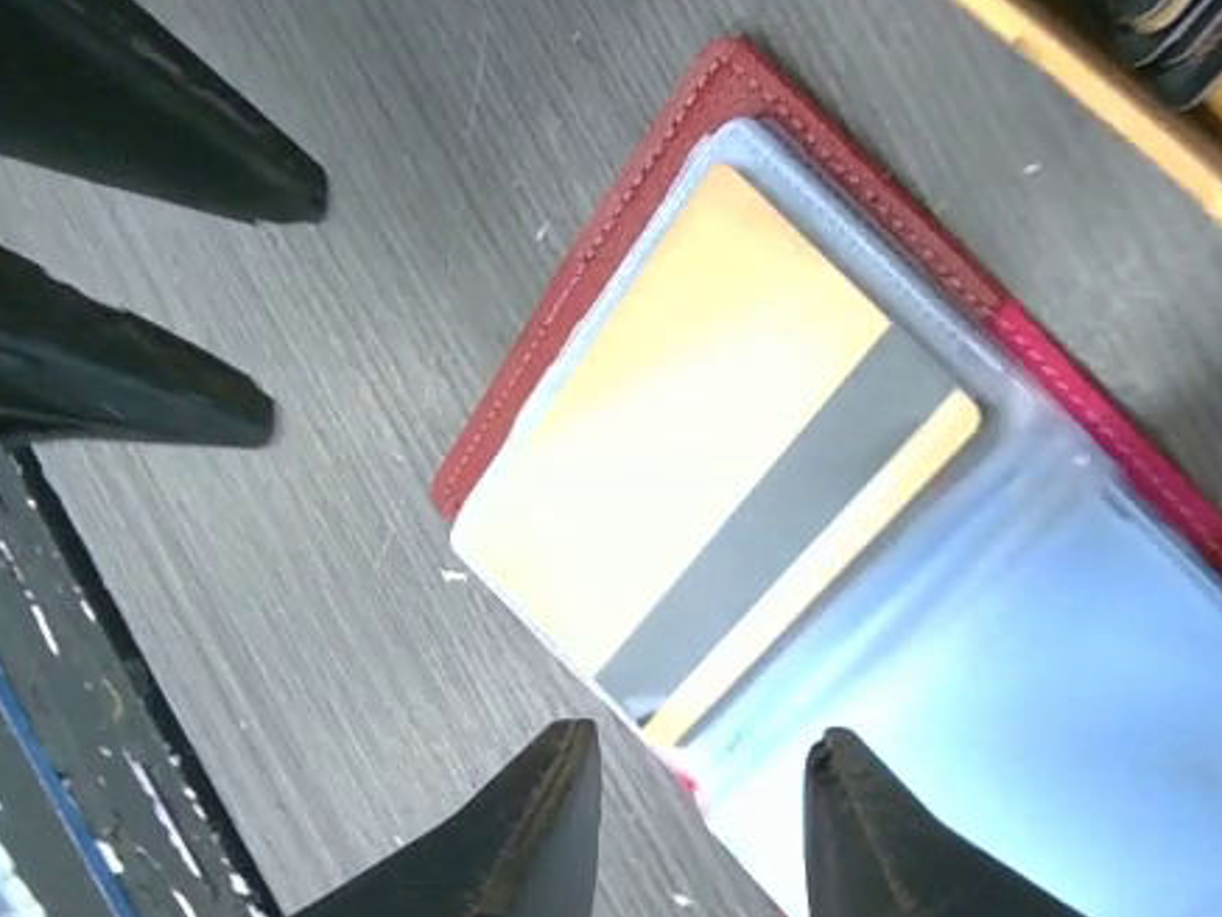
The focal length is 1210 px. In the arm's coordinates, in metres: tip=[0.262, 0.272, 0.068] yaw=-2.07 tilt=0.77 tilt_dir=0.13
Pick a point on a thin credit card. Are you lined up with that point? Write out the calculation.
Thin credit card: pixel (753, 420)
Spot straight below the gripper: (850, 646)
Error right in the picture ~ -0.016 m
Error up in the picture ~ 0.034 m
Picture right, in the arm's axes = (cos(yaw), sin(yaw)) = (cos(-2.07), sin(-2.07)) = (-0.479, -0.878)
Picture up, in the arm's axes = (-sin(yaw), cos(yaw)) = (0.878, -0.479)
Move = error right * picture right + error up * picture up = -0.016 * (-0.479, -0.878) + 0.034 * (0.878, -0.479) = (0.038, -0.002) m
Goal = tip + move = (0.262, 0.272) + (0.038, -0.002) = (0.300, 0.270) m
Distance to move = sqrt(0.038**2 + (-0.002)**2) = 0.038 m
Lined up (within 0.02 m)? 0.038 >= 0.02, so no
